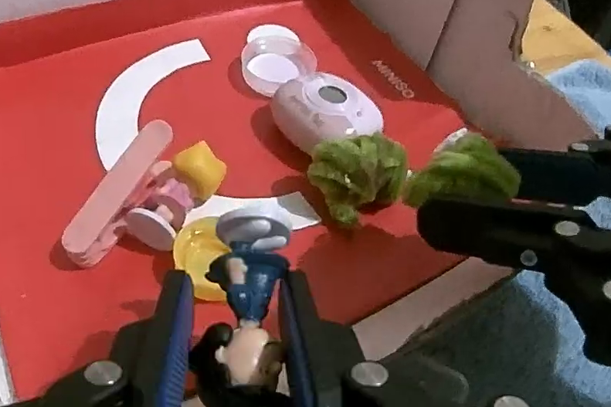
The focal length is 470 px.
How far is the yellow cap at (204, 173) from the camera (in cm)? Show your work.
True size ≈ 2.1 cm
Edge pixels: (187, 148), (216, 190)
Size in pixels = √((216 − 187)² + (190 − 148)²) = 51 px
Depth = focal length × true size / size in pixels = 470 × 2.1 / 51 = 19.4 cm
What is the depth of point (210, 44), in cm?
27.2
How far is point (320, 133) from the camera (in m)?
0.205
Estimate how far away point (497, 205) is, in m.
0.119
